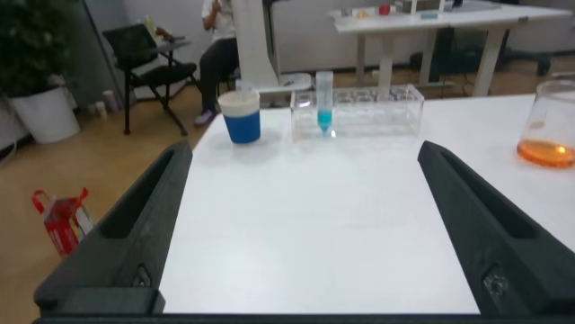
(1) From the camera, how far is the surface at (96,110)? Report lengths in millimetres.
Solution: 2919 mm
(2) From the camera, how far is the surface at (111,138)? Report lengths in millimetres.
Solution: 2427 mm
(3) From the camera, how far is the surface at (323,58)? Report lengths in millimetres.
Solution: 3432 mm
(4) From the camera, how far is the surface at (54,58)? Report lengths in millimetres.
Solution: 2249 mm
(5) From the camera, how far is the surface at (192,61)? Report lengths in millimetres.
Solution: 3446 mm
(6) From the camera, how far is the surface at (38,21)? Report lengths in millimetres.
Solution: 2077 mm
